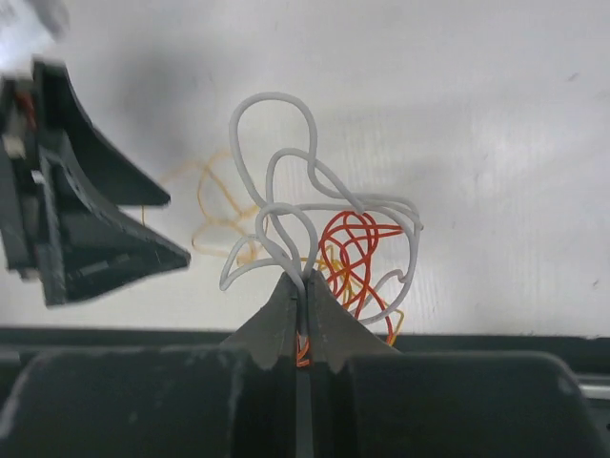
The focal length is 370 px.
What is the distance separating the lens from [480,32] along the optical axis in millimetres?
249

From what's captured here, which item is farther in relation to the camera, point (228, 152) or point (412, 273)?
point (228, 152)

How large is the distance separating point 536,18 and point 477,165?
98mm

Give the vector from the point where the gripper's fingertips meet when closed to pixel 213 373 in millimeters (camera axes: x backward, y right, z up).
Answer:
(117, -7, 6)

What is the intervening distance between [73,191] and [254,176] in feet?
0.508

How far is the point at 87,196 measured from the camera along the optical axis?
19.1 cm

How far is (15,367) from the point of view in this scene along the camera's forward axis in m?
0.459

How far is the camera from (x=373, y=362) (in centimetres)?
3.2

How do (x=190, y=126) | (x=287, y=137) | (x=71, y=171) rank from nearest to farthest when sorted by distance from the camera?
(x=71, y=171), (x=287, y=137), (x=190, y=126)

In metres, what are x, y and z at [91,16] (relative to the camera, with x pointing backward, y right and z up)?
(-0.340, -0.198, 0.201)

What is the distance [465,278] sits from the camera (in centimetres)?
28.4

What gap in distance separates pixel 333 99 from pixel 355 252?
122 millimetres

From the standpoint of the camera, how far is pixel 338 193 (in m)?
0.302

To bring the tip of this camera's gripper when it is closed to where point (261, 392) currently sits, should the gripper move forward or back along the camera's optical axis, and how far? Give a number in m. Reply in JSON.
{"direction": "back", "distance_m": 0.105}

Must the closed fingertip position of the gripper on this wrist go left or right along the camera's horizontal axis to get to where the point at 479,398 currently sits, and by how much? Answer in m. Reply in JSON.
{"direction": "right", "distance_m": 0.016}

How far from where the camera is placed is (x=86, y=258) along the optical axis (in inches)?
8.34

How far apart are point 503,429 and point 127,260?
0.238 m

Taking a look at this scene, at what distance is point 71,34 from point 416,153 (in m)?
0.339

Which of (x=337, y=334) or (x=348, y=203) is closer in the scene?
(x=337, y=334)

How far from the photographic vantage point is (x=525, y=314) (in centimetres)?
27.6

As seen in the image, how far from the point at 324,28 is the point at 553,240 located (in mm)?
228

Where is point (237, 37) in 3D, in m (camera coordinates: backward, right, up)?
(-0.302, -0.056, 0.160)

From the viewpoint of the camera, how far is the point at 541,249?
0.867 feet

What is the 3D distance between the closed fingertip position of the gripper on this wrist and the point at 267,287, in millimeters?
195

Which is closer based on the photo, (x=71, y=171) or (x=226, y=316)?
(x=71, y=171)

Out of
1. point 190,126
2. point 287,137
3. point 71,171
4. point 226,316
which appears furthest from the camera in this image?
point 226,316

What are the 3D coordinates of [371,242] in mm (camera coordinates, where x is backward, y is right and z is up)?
(-301, 53, -7)
